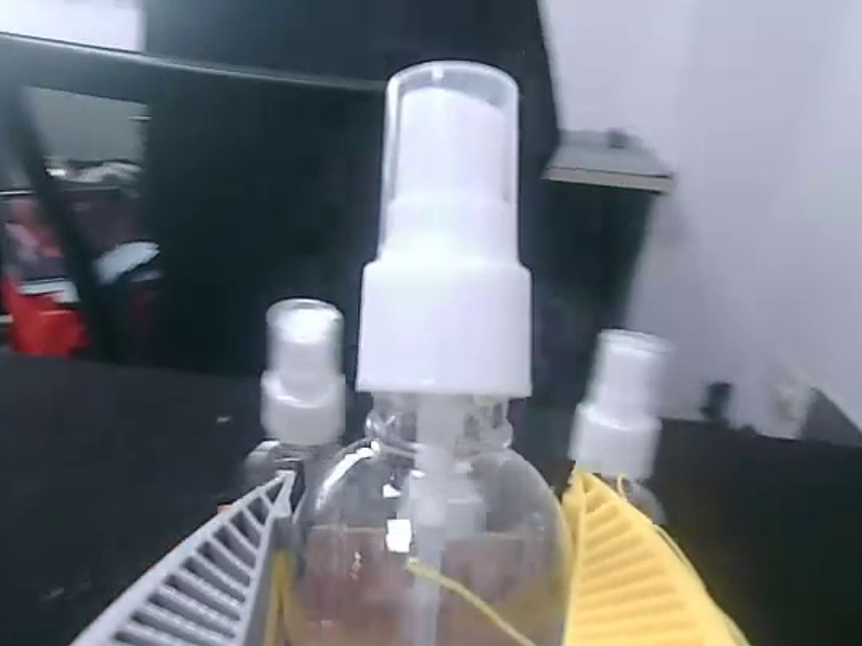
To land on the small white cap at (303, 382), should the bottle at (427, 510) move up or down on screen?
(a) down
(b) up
b

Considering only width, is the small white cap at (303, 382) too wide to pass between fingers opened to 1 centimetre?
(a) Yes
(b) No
a

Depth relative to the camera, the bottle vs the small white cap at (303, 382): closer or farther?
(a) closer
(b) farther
a

